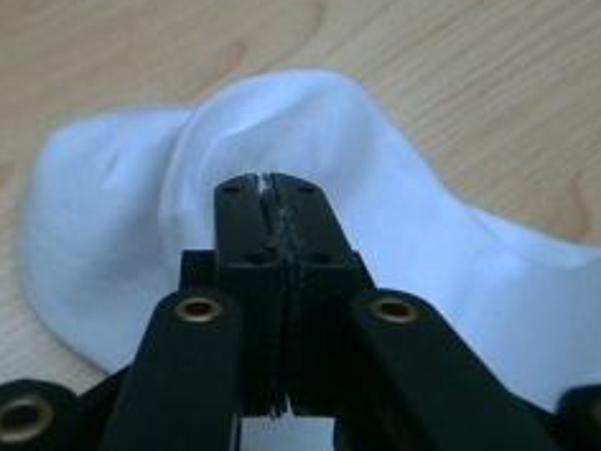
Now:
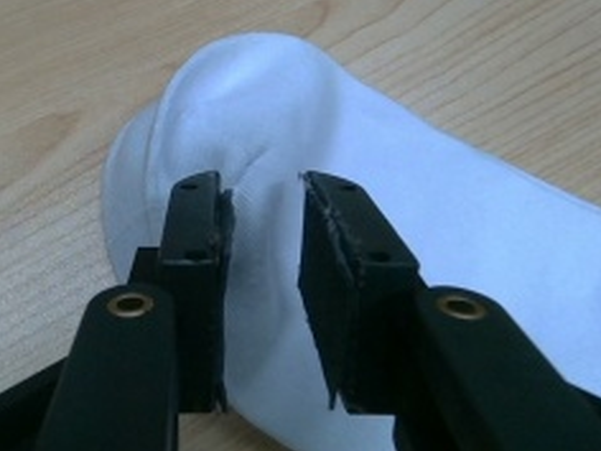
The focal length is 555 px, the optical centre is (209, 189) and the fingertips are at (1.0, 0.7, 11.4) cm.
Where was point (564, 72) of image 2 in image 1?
[463, 91]
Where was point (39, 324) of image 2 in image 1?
out of view
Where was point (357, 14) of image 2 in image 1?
[272, 50]
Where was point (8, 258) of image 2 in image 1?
out of view
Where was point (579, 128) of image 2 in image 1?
[476, 143]
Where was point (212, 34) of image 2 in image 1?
[136, 79]
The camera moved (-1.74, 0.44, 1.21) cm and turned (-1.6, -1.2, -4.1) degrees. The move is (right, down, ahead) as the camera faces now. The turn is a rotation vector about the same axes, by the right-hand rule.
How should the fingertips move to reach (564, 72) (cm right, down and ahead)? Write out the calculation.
In image 1: (463, 91)
Lens distortion: small
Corrected for the turn = (463, 91) rotated by (1.6, 1.2, 4.1) degrees = (486, 93)
Shift in x = 486 - 564 = -78 px
Pixels from centre = 486 - 209 = 277 px
Depth = (focal length * move right - pixels from centre * move ahead) / shift = (555 * (-1.74) - 277 * 1.21) / (-78) = (-965.7 - 335.17) / (-78) = -1300.87 / (-78) = 16.7 cm
Right of the camera = (x - centre x) * depth / focal length = (564 - 209) * 16.7 / 555 = 10.7 cm
Down from the camera = (y - centre y) * depth / focal length = (72 - 189) * 16.7 / 555 = -3.5 cm
Offset = (right, down, depth) - fingertips = (10.7, -3.5, 16.7) - (1.0, 0.7, 11.4) = (9.7, -4.2, 5.3) cm
Between the fingers? no
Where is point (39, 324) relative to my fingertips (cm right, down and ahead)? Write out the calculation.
In image 1: out of view, so can't triangulate
Depth ≈ 12.2 cm
Right of the camera = (x - centre x) * depth / focal length = (39 - 209) * 12.2 / 555 = -3.7 cm
Down from the camera = (y - centre y) * depth / focal length = (324 - 189) * 12.2 / 555 = 3.0 cm
Offset = (right, down, depth) - fingertips = (-3.7, 3.0, 12.2) - (1.0, 0.7, 11.4) = (-4.7, 2.3, 0.8) cm
Between the fingers? no
